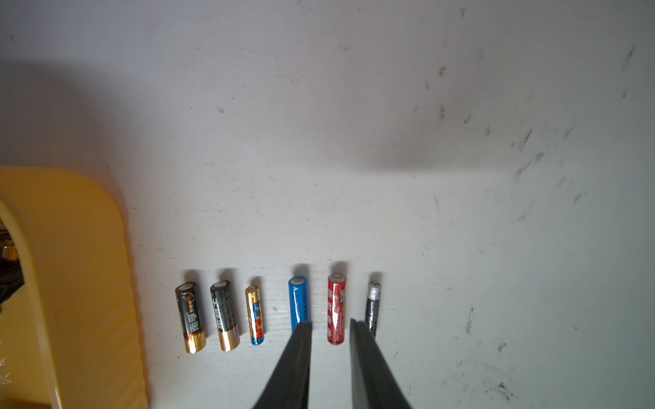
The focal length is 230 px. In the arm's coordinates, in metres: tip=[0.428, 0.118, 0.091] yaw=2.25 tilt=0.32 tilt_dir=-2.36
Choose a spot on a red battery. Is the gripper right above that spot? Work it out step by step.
Red battery: at (337, 278)
Spot straight below the gripper: (331, 260)
Gap right in the image ≈ 0.005 m
Gap up in the image ≈ -0.009 m
Image right, in the arm's axes = (cos(yaw), sin(yaw)) = (cos(2.25), sin(2.25)) = (-0.628, 0.778)
Image up, in the arm's axes = (-sin(yaw), cos(yaw)) = (-0.778, -0.628)
Move = gap right * image right + gap up * image up = 0.005 * (-0.628, 0.778) + (-0.009) * (-0.778, -0.628) = (0.004, 0.010) m
New position = tip + move = (0.428, 0.118) + (0.004, 0.010) = (0.432, 0.128) m
Length of the move = sqrt(0.004^2 + 0.010^2) = 0.011 m
Lined up (within 0.02 m)? 0.011 < 0.02, so yes
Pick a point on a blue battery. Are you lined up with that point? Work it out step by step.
Blue battery: at (299, 282)
Spot straight below the gripper: (331, 260)
Gap right in the image ≈ -0.023 m
Gap up in the image ≈ -0.011 m
Image right, in the arm's axes = (cos(yaw), sin(yaw)) = (cos(2.25), sin(2.25)) = (-0.628, 0.778)
Image up, in the arm's axes = (-sin(yaw), cos(yaw)) = (-0.778, -0.628)
Move = gap right * image right + gap up * image up = -0.023 * (-0.628, 0.778) + (-0.011) * (-0.778, -0.628) = (0.023, -0.011) m
New position = tip + move = (0.428, 0.118) + (0.023, -0.011) = (0.451, 0.107) m
Length of the move = sqrt(0.023^2 + (-0.011)^2) = 0.025 m
Lined up (within 0.02 m)? 0.025 >= 0.02, so no
